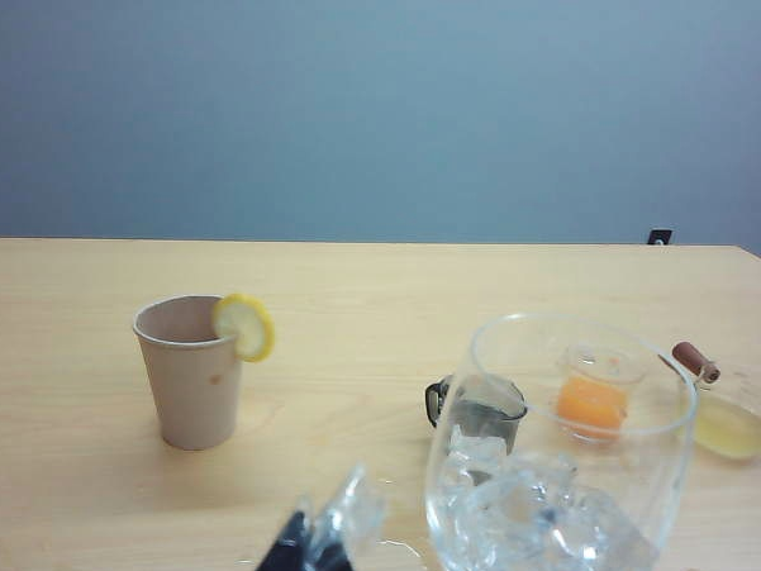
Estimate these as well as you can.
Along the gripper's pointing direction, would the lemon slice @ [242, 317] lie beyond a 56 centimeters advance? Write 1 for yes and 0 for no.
0
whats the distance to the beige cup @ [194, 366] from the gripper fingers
30.0 centimeters
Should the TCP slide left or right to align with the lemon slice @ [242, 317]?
Left
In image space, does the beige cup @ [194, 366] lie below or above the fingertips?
Above
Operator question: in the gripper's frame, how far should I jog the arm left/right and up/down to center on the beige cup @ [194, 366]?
Left: 10.6 centimeters; down: 13.8 centimeters
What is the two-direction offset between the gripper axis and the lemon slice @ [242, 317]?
Left: 7.5 centimeters; down: 10.9 centimeters
